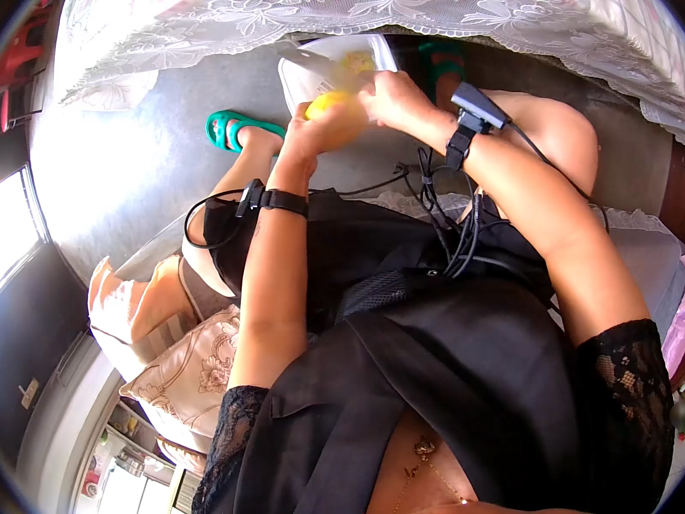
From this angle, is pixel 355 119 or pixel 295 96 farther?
pixel 295 96

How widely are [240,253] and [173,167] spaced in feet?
2.462

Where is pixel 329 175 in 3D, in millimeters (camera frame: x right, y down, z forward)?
(-40, -256, 803)

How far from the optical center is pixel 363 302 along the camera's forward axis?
29.3cm

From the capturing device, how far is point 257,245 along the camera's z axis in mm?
336

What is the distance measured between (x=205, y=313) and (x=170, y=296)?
96 millimetres

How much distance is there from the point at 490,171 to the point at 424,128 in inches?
3.66

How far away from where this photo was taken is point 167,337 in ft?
1.500

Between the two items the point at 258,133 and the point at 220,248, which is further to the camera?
the point at 258,133

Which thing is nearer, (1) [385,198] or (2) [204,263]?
(2) [204,263]

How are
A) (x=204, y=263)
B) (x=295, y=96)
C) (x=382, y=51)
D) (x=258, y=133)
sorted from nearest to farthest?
(x=204, y=263) < (x=382, y=51) < (x=295, y=96) < (x=258, y=133)

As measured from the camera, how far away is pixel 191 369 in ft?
1.383

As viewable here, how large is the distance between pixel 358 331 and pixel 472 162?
218 millimetres

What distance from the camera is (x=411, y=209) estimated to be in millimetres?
507

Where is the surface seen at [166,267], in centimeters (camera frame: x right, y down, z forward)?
(-35.6, 2.2, 44.5)

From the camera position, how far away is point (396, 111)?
29.2cm

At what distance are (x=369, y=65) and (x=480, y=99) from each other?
1.351 ft

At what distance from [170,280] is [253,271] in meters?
0.274

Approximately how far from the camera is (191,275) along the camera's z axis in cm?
48.6

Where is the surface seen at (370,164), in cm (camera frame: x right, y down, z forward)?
(8.2, -28.0, 75.9)

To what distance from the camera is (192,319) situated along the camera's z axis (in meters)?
0.547

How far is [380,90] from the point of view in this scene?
0.292m

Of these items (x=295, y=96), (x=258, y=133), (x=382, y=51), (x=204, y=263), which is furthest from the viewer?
(x=258, y=133)
